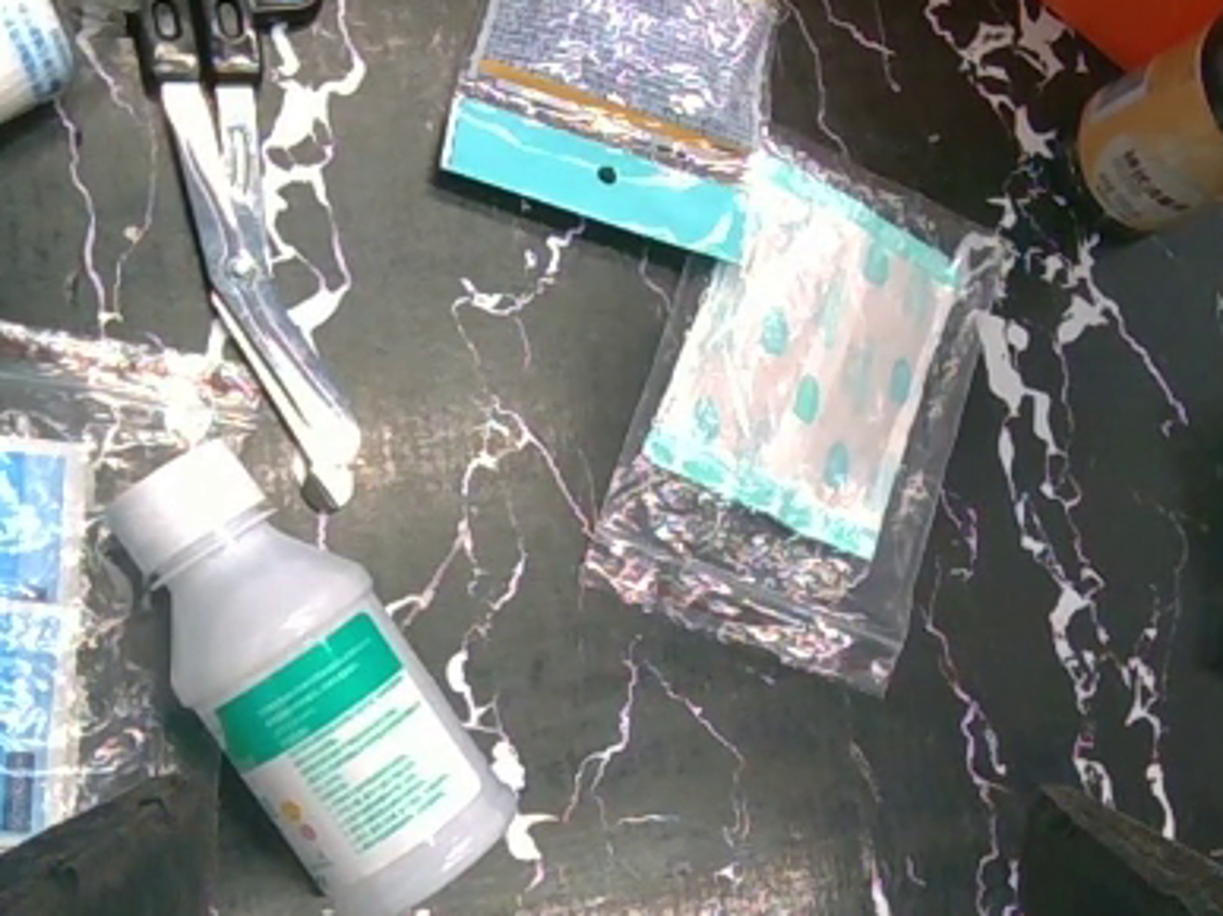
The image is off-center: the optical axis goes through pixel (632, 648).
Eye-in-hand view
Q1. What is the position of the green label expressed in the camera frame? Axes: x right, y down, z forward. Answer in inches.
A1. (-2.5, 0.4, 10.4)

